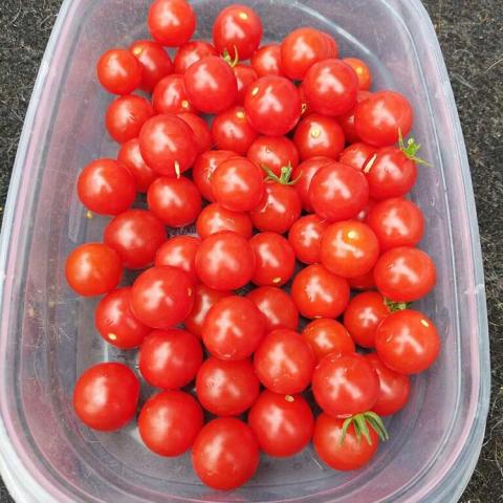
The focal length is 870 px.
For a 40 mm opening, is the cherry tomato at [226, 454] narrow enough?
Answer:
Yes.
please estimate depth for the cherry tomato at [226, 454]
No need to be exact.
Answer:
Roughly 310 mm.
